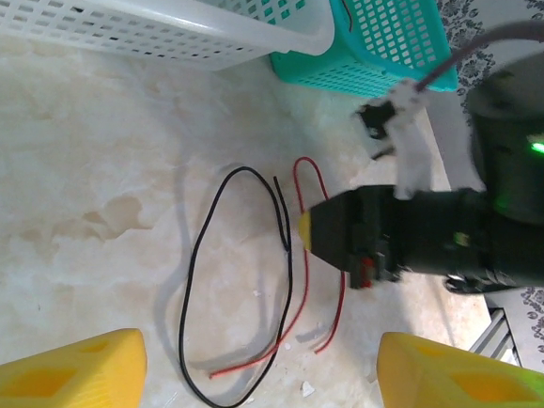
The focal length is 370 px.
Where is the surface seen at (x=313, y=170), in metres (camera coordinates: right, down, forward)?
(0.044, -0.036, 0.400)

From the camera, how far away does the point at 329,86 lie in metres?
0.422

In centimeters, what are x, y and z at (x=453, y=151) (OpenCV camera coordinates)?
(34.1, -9.8, 70.8)

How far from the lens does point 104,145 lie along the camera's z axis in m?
0.249

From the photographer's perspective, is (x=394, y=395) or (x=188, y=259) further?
(x=188, y=259)

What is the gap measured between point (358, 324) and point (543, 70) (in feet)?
0.950

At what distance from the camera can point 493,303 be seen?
0.689m

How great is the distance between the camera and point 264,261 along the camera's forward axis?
1.052ft

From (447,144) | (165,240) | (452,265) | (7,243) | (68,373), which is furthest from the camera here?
(447,144)

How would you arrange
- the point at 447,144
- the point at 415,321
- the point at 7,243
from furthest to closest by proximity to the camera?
the point at 447,144, the point at 415,321, the point at 7,243

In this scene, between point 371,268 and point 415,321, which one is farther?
point 415,321

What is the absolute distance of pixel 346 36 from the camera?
0.297m

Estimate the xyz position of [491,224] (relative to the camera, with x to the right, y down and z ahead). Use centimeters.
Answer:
(12.1, 1.1, 20.7)

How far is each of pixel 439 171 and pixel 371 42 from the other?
0.252 metres

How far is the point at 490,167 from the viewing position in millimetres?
176

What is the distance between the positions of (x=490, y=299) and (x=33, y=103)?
2.512 feet

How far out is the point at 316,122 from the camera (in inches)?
16.75

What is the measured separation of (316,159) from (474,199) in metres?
0.206

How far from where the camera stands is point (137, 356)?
88mm

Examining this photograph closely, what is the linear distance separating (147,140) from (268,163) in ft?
0.398

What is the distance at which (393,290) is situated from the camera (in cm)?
44.7

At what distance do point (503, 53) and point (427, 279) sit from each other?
1.377ft
